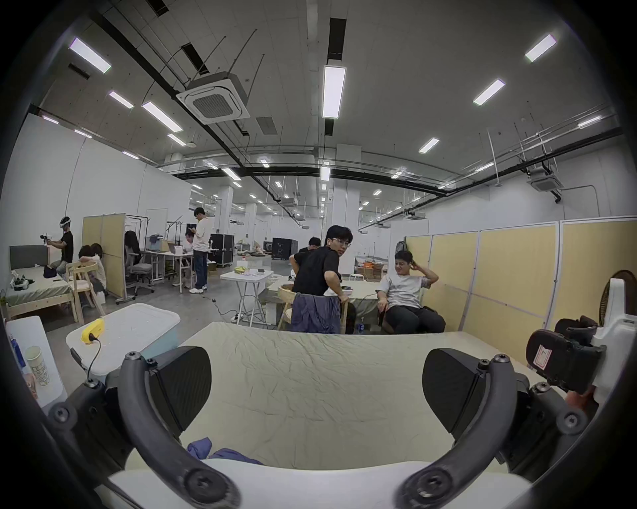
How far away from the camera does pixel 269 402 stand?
21.93 inches

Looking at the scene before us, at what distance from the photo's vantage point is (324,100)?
2.312 meters

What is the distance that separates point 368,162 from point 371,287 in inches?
239.21

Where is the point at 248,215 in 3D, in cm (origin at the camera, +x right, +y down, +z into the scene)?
(-298.5, -170.4, 763.0)

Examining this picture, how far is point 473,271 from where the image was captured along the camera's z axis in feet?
5.122

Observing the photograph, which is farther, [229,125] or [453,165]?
[453,165]

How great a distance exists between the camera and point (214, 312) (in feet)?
7.947

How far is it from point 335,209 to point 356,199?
2.846ft

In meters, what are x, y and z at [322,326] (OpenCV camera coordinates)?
(0.027, 0.533, 1.352)

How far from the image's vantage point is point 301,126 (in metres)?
5.443

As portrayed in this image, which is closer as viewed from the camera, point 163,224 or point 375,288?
point 375,288

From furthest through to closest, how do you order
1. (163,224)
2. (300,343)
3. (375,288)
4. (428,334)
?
1. (163,224)
2. (375,288)
3. (428,334)
4. (300,343)

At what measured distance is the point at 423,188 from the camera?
6191 mm

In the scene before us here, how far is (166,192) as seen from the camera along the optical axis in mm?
4337

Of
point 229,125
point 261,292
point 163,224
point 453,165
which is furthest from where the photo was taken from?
point 453,165

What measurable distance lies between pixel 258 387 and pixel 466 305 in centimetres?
207.3

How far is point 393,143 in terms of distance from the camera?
589.7 centimetres

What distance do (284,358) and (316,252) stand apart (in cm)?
94.4

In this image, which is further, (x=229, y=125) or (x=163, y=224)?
(x=229, y=125)

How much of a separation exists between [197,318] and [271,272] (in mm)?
1243

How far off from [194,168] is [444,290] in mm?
8619

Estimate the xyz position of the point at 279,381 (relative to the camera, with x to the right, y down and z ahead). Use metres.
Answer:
(-0.171, 0.549, 0.691)

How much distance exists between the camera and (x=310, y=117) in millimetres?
4930
